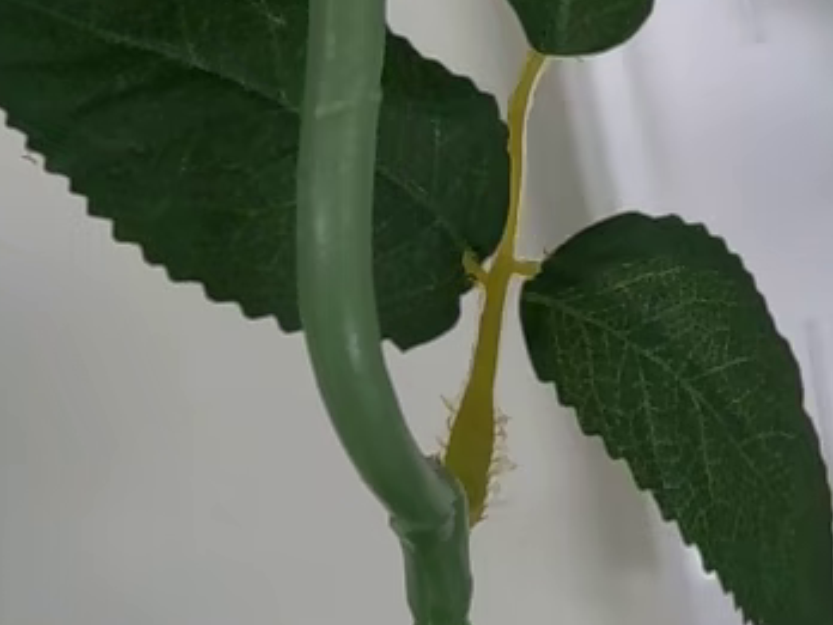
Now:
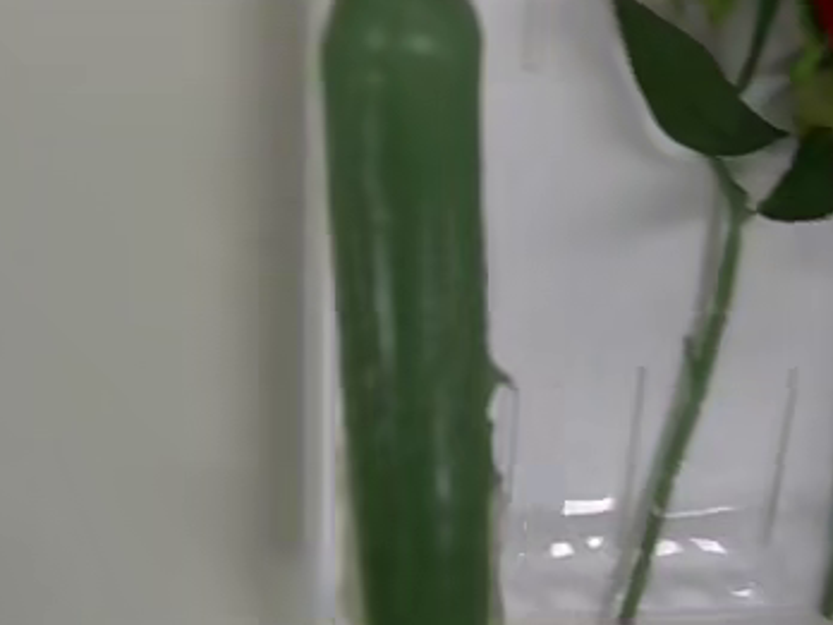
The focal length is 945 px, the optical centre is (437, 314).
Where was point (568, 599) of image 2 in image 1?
out of view
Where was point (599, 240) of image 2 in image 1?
out of view
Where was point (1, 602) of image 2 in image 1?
out of view
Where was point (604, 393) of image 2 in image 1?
out of view
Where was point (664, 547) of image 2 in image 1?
out of view
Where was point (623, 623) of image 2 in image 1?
out of view
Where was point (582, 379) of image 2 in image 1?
out of view
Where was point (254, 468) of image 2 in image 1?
[585, 476]
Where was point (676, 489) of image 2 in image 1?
out of view
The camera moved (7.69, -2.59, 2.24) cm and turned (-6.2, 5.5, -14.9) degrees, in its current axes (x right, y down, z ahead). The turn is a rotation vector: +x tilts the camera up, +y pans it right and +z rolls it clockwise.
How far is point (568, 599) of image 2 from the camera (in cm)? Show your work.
Same point in image 1: out of view, so can't triangulate
Depth ≈ 37.4 cm
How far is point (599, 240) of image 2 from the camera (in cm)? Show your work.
Same point in image 1: out of view, so can't triangulate
Depth ≈ 33.5 cm
